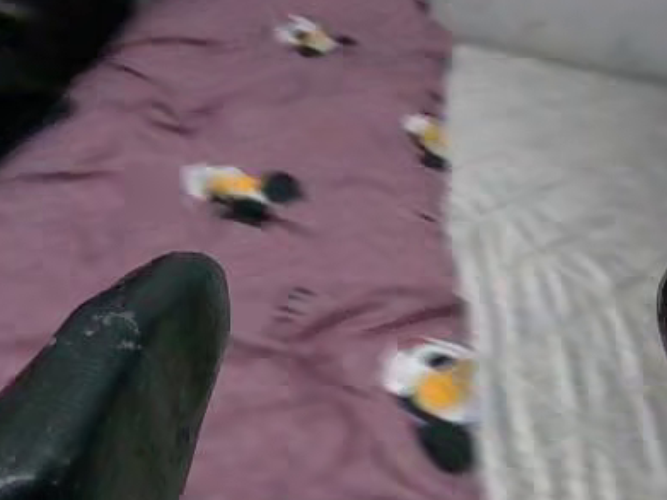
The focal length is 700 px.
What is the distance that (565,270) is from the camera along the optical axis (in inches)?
30.59

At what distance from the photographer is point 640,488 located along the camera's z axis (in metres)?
0.538

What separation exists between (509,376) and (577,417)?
0.070m

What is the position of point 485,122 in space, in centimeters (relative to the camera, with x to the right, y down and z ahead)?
(24.1, -20.3, 108.7)

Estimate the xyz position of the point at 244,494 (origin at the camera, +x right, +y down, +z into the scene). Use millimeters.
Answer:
(-58, 161, 468)

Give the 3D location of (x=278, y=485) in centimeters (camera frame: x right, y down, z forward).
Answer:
(-3.6, 15.9, 47.6)

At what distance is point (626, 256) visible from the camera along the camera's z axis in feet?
2.692

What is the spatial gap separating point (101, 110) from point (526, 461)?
643 millimetres

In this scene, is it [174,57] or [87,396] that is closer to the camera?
[87,396]

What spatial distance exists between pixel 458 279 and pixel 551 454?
0.753 feet

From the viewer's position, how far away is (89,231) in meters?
0.690

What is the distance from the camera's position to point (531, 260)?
78.3 centimetres

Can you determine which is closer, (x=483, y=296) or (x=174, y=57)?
(x=483, y=296)

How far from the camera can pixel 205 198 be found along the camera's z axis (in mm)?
753

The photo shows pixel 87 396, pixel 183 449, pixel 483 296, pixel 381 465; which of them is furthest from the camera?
pixel 483 296

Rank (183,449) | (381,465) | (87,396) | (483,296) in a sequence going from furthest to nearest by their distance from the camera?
(483,296), (381,465), (183,449), (87,396)

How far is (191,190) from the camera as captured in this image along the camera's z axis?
0.765m

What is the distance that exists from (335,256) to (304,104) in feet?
1.108

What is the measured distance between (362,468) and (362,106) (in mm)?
599

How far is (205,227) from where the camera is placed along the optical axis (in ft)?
2.344

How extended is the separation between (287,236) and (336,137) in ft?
0.764

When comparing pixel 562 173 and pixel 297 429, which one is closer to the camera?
pixel 297 429

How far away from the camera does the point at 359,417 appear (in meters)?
0.532
